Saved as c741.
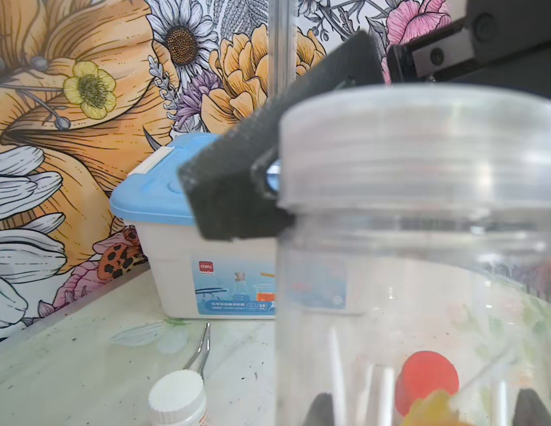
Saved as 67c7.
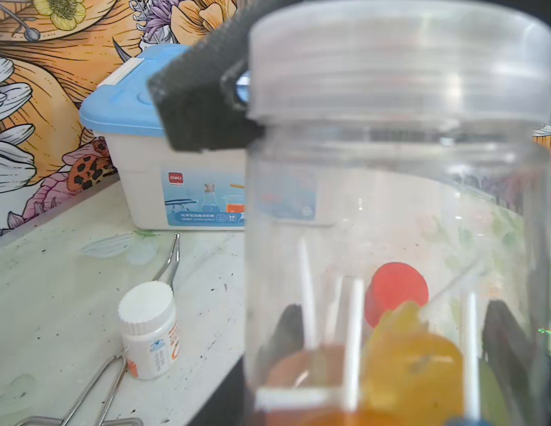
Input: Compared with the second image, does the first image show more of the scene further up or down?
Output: up
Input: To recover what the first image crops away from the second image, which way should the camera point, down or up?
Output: down
